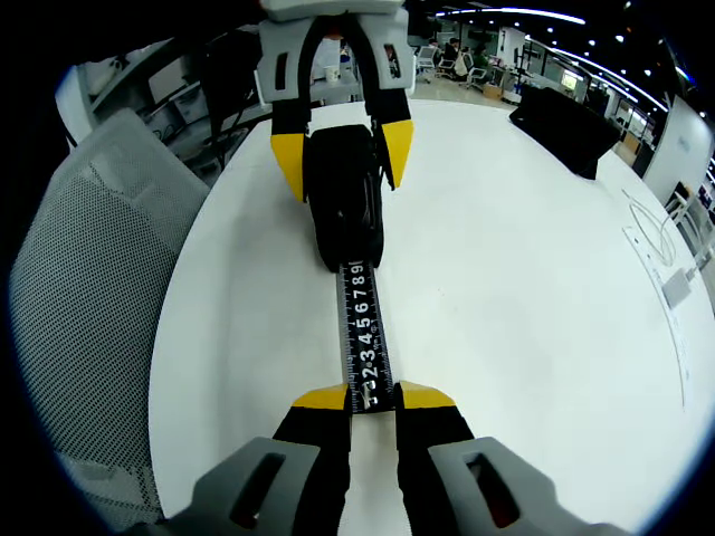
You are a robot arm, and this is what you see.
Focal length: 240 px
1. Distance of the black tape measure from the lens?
about 118 mm
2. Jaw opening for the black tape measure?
about 23 mm
